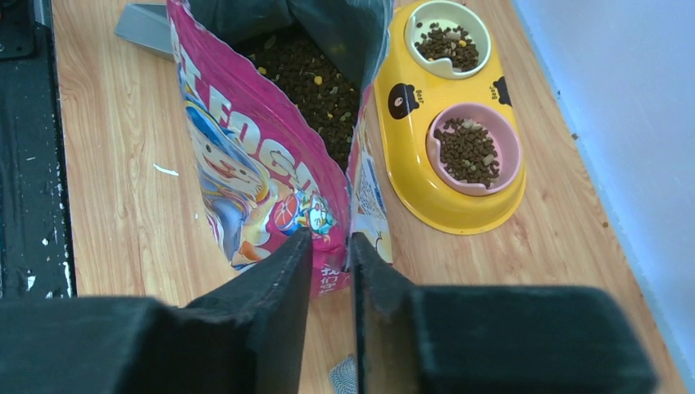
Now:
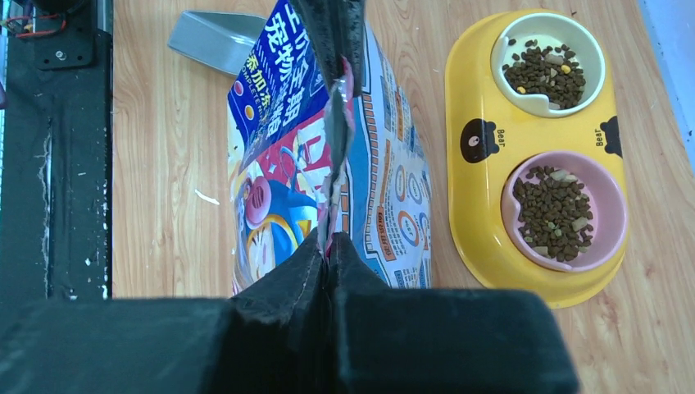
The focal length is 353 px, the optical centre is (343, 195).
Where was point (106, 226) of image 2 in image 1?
[62, 206]
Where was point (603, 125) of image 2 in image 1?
[495, 83]
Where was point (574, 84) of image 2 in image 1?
[470, 54]
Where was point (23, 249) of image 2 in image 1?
out of view
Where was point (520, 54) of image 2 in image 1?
[426, 33]
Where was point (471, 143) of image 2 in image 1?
[397, 103]
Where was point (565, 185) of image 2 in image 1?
[474, 131]
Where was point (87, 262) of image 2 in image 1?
[44, 242]
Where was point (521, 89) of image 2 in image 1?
[431, 59]
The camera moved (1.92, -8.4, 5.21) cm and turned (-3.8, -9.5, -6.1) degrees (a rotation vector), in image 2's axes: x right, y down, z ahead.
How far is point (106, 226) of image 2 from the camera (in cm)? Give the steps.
In image 1: (62, 206)
Lens distortion: small
Without the rotation = (62, 206) rotated by (3.8, 9.5, 6.1) degrees = (148, 159)
Parallax in y = 159 - 226 = -67 px
Pixels from centre = 159 - 195 = -36 px
Depth = (focal length * move down - pixels from centre * move ahead) / parallax = (353 * (-8.4) - (-36) * 5.21) / (-67) = (-2965.2 - (-187.56)) / (-67) = -2777.64 / (-67) = 41.5 cm
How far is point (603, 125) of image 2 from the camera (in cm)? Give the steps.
In image 1: (495, 83)
Lens distortion: small
Without the rotation = (495, 83) rotated by (3.8, 9.5, 6.1) degrees = (589, 67)
Parallax in y = 67 - 125 = -58 px
Pixels from centre = 67 - 195 = -128 px
Depth = (focal length * move down - pixels from centre * move ahead) / parallax = (353 * (-8.4) - (-128) * 5.21) / (-58) = (-2965.2 - (-666.88)) / (-58) = -2298.32 / (-58) = 39.6 cm
